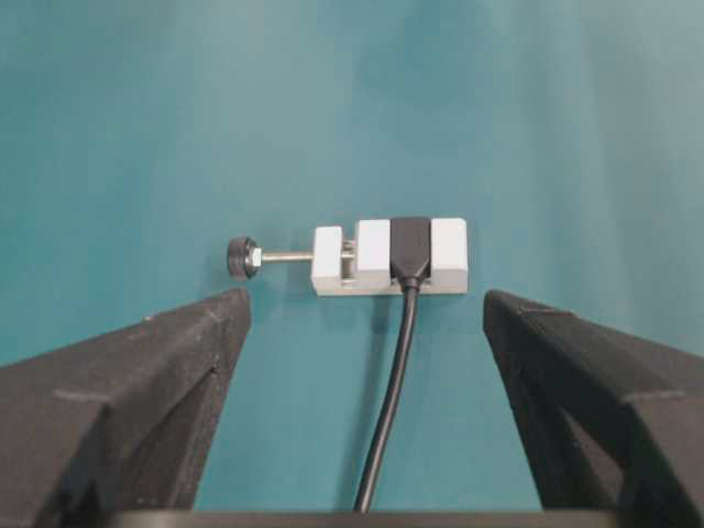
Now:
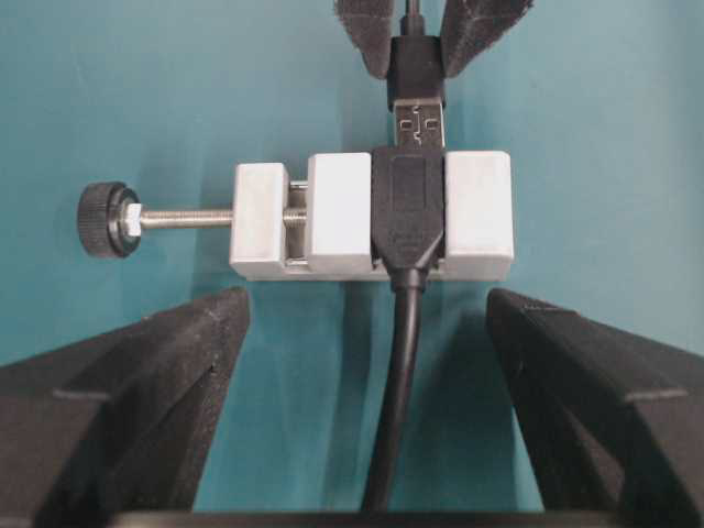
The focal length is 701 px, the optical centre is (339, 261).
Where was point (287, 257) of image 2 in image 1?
[342, 278]
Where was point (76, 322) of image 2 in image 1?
hidden
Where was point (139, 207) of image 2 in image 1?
[260, 250]
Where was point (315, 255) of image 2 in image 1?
[358, 271]
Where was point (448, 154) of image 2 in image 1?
[432, 219]
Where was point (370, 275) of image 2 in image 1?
[390, 289]
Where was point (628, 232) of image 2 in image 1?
[540, 268]
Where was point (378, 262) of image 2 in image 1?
[394, 280]
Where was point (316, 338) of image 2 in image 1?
[358, 328]
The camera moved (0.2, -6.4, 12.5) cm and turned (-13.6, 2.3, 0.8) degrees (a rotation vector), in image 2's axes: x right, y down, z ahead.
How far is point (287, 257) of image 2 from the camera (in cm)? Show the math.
Same point in image 1: (342, 278)
Lens distortion: small
With the camera's turn undone = (342, 278) rotated by (13.6, -2.3, -0.8) degrees = (313, 109)
Shift in y = 109 - 257 = -148 px
Pixels from centre = 109 - 261 = -152 px
Depth = (focal length × move down - pixels from centre × move ahead) / shift = (701 × (-6.4) - (-152) × 12.5) / (-148) = (-4486.4 - (-1900)) / (-148) = -2586.4 / (-148) = 17.5 cm
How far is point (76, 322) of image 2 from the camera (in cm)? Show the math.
Same point in image 1: hidden, so can't triangulate
Estimated depth ≈ 18.9 cm
